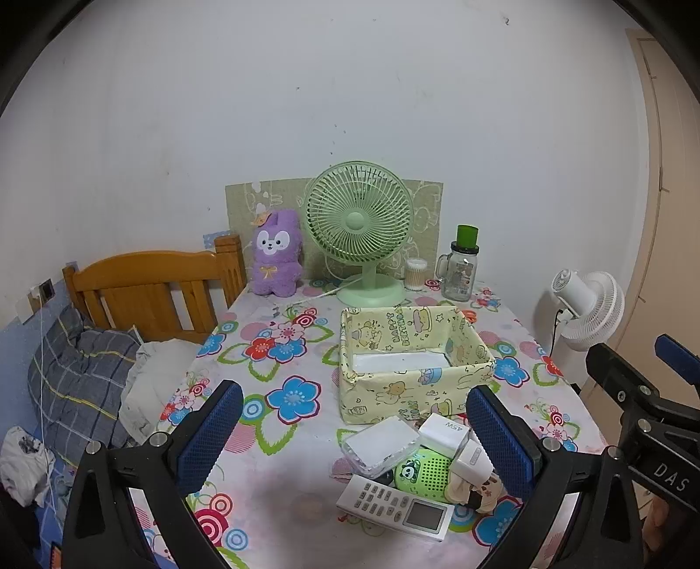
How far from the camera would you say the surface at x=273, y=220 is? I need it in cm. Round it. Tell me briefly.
Roughly 66 centimetres.
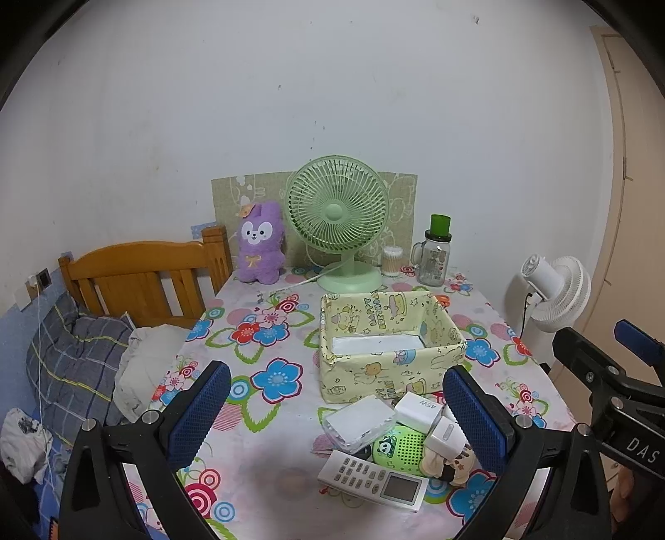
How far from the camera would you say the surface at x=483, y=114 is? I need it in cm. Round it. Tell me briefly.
Roughly 55 centimetres.
